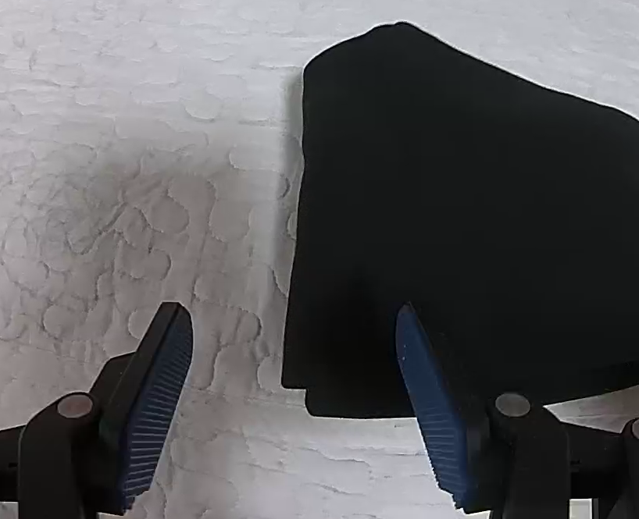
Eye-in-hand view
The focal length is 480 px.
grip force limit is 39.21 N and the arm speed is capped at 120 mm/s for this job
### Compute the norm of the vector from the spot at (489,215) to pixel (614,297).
5.8 cm

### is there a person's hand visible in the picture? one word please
no

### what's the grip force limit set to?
39.21 N

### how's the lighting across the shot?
uneven, with a shadowy patch on the left

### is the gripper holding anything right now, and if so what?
nothing, the jaws are open

